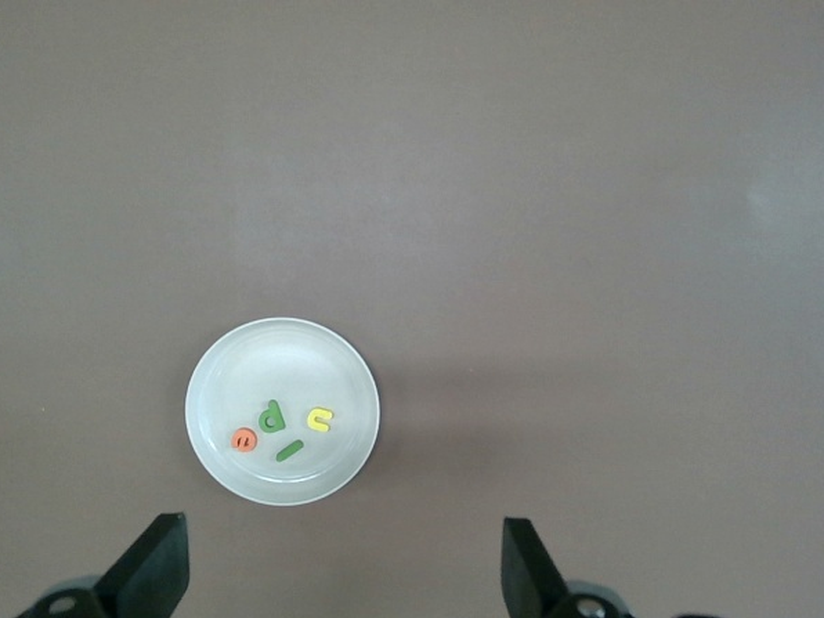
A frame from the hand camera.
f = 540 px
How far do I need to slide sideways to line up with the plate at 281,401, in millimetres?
left 95mm
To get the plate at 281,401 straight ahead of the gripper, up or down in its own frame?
down
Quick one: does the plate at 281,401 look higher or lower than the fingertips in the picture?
higher
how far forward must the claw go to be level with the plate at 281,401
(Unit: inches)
roughly 15.8in
